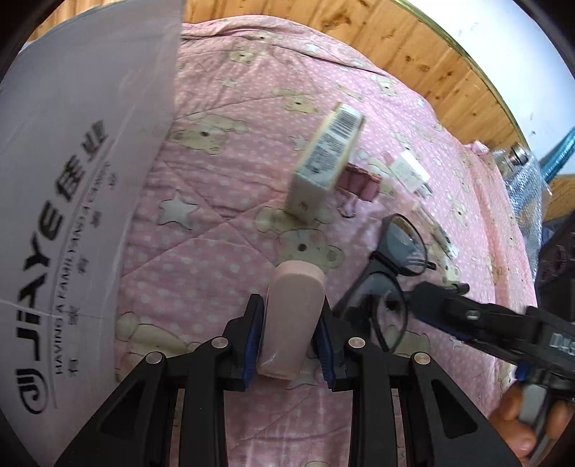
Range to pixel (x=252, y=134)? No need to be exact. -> 18 cm
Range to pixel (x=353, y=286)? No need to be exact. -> 15 cm
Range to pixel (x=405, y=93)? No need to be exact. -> 33 cm
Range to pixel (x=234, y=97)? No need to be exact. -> 20 cm
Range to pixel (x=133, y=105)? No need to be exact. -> 7 cm
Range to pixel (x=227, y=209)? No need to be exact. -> 14 cm
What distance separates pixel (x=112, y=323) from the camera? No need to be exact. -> 9 cm
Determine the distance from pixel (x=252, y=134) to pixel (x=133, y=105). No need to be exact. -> 12 cm
